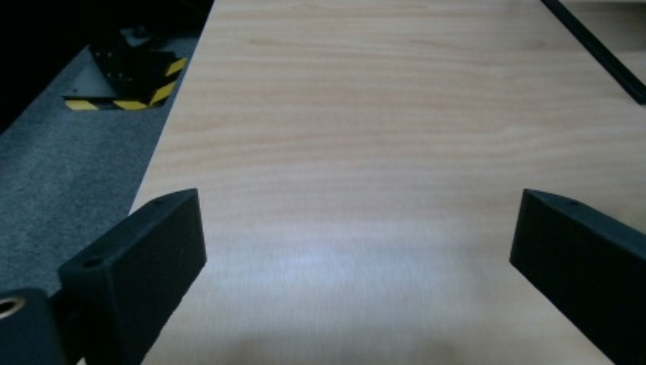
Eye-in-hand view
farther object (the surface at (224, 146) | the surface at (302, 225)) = The surface at (224, 146).
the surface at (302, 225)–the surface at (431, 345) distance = 3.7 inches.
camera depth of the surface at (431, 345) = 6.4 inches.
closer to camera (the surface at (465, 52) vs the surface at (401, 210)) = The surface at (401, 210).
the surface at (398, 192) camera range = 8.7 inches.
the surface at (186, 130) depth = 10.0 inches.
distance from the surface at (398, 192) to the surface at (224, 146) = 5.1 inches.
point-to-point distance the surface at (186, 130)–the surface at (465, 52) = 10.9 inches.
